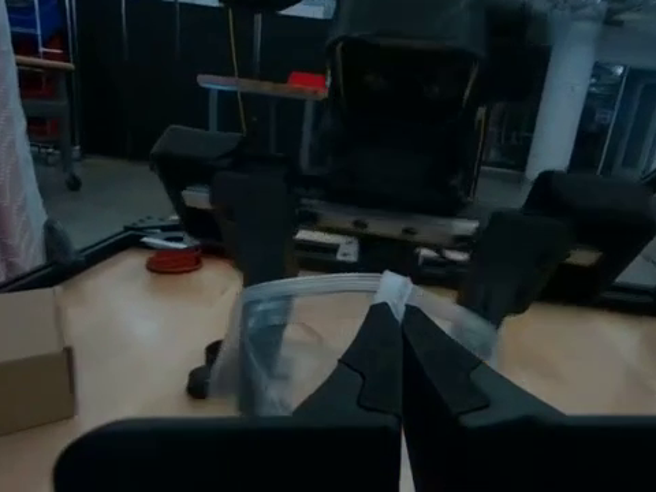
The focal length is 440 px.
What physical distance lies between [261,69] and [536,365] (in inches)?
178.78

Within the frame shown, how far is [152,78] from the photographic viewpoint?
4.61 metres

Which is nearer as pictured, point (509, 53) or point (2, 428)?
point (509, 53)

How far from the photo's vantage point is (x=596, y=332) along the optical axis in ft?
1.58

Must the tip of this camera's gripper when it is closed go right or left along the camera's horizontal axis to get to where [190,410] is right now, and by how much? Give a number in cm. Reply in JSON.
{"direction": "left", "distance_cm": 11.3}

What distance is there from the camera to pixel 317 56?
4345mm

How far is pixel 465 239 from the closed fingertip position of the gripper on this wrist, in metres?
0.08

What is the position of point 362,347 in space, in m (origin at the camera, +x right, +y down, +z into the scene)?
(0.006, 0.019, 0.080)

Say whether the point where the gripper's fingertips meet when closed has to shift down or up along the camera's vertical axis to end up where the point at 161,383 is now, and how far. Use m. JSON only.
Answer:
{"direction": "down", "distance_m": 0.083}

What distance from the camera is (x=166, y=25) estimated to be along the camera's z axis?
14.696 feet

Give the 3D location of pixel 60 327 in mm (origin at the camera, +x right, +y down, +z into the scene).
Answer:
(-177, 54, 305)

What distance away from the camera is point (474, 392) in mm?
63

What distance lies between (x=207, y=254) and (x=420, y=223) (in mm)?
472

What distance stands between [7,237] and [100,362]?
1.01 meters

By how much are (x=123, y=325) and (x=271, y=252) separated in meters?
0.31

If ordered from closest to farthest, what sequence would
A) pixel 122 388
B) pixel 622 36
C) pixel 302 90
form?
pixel 122 388, pixel 302 90, pixel 622 36

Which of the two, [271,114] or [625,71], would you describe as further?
[625,71]

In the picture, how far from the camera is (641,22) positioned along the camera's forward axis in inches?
173.63

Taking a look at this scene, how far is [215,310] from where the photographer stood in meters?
0.46

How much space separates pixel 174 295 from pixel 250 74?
14.509 feet

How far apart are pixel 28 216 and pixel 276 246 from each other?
1.35 meters

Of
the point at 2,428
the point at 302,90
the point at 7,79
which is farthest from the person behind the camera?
the point at 302,90

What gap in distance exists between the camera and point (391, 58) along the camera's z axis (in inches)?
5.63

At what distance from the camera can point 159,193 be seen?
396.1 cm

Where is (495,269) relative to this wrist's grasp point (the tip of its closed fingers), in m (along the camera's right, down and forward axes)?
(0.040, -0.012, 0.042)

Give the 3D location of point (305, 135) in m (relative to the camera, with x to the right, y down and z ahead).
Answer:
(-0.129, -0.652, 2.646)

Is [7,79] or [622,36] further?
[622,36]
